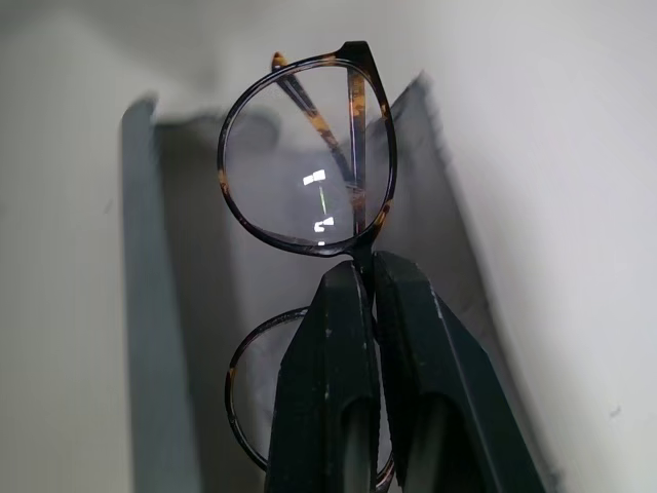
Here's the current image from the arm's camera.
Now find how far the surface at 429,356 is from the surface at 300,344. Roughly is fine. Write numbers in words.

two centimetres

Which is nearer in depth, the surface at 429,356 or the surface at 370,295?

the surface at 429,356

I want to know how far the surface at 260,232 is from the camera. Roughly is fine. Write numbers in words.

twelve centimetres

